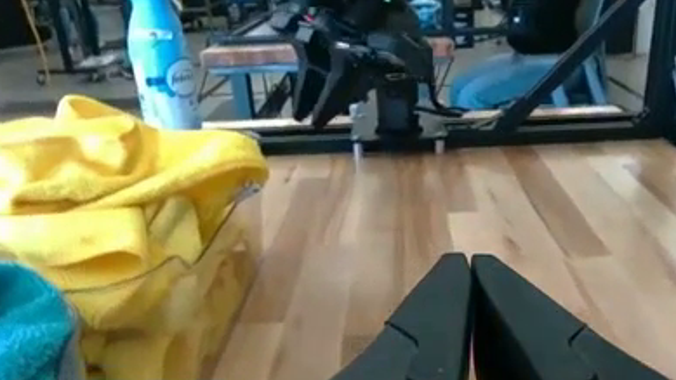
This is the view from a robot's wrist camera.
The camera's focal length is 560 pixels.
Q: the depth at the spot at pixel (402, 200)?
A. 7.9 cm
B. 15.5 cm
C. 30.3 cm
D. 59.3 cm
A: D
Q: Which is the far one, the spot at pixel (372, 28) or the spot at pixel (131, 250)?
A. the spot at pixel (131, 250)
B. the spot at pixel (372, 28)
A: B
Q: Give me the depth of the spot at pixel (198, 346).
A. 63.9 cm
B. 37.2 cm
C. 21.7 cm
A: B
Q: Given 20 cm, is the spot at pixel (84, 297) nearer the camera than that?
A. No
B. Yes
A: A
Q: Which has the larger distance to the camera, the spot at pixel (329, 243) or the spot at pixel (204, 358)?
A. the spot at pixel (329, 243)
B. the spot at pixel (204, 358)
A: A
